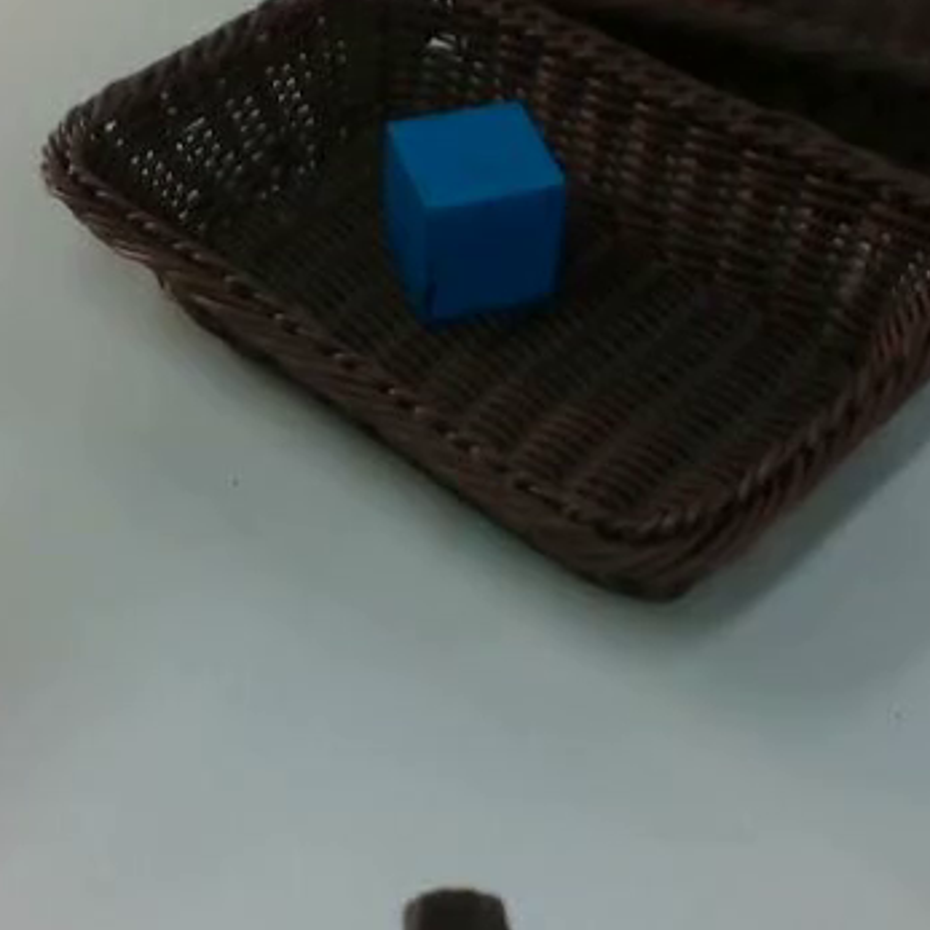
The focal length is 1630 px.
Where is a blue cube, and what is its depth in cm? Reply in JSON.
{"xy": [470, 175], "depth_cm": 54.0}
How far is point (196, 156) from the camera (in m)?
0.605
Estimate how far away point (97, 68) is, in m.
0.712
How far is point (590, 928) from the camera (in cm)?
43.0
